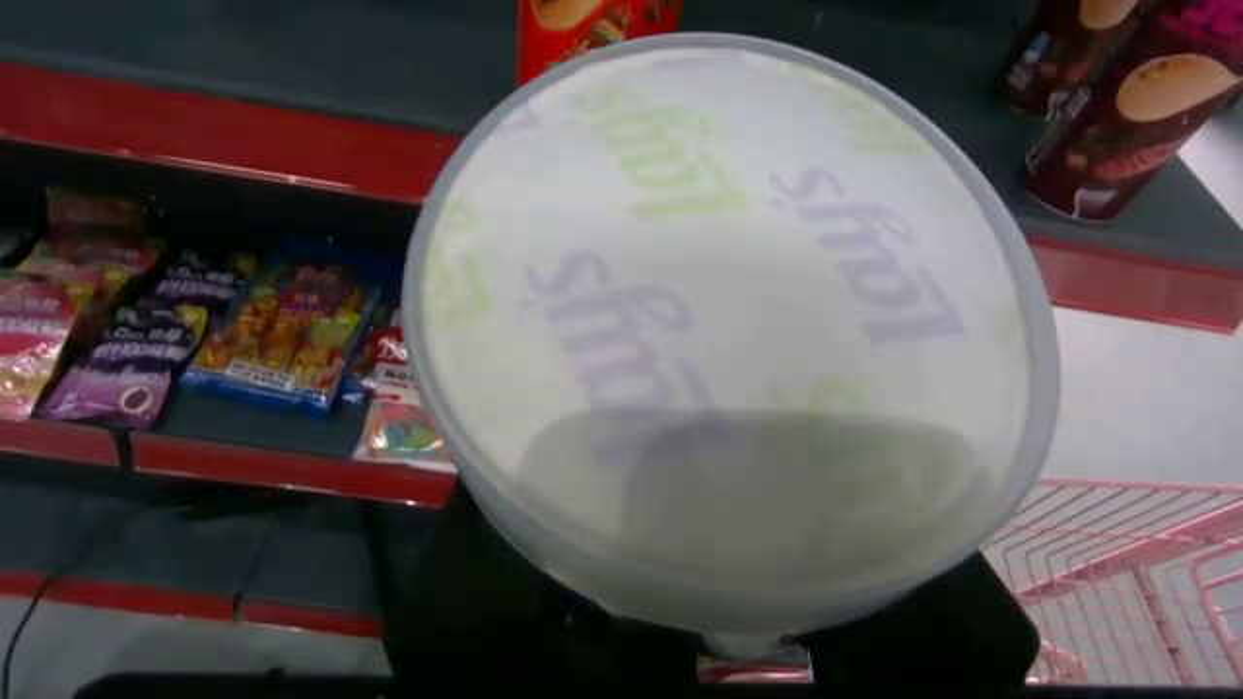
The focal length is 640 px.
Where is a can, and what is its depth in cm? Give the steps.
Location: (1133, 115)
Opposite edges: (1107, 66), (1182, 142)
Apparent span = √((1182 - 1107)² + (142 - 66)²) = 107 px
True span ≈ 6.0 cm
Distance = focal length × true span / apparent span = 640 × 6.0 / 107 = 35.9 cm
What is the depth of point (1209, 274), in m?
0.402
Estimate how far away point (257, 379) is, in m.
0.672
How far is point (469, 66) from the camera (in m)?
0.414
